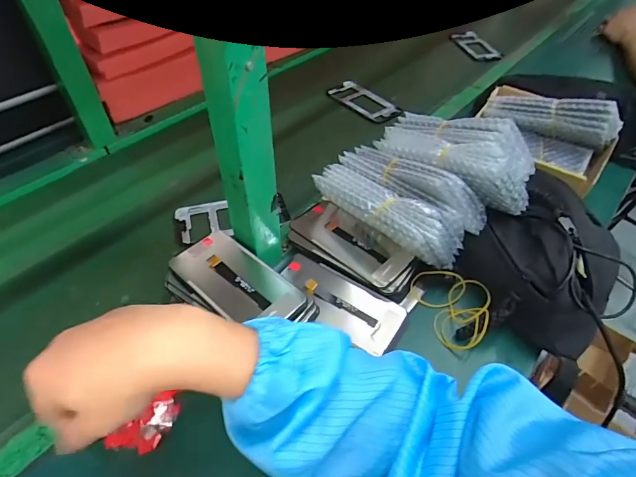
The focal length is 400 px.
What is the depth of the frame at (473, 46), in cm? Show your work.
Edges: (449, 36), (502, 56)
Real span ≈ 13.9 cm
Span in pixels = sqrt((502 - 449)^2 + (56 - 36)^2) = 57 px
Distance from the camera = focal length * real span / span in pixels = 400 * 13.9 / 57 = 97.5 cm
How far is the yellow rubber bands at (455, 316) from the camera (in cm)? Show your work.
Edges: (451, 271), (452, 351)
Real span ≈ 9.2 cm
Span in pixels = sqrt((452 - 451)^2 + (351 - 271)^2) = 80 px
Distance from the camera = focal length * real span / span in pixels = 400 * 9.2 / 80 = 46.0 cm
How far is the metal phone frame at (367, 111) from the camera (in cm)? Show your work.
Edges: (335, 86), (393, 119)
Real span ≈ 13.2 cm
Span in pixels = sqrt((393 - 335)^2 + (119 - 86)^2) = 67 px
Distance from the camera = focal length * real span / span in pixels = 400 * 13.2 / 67 = 78.8 cm
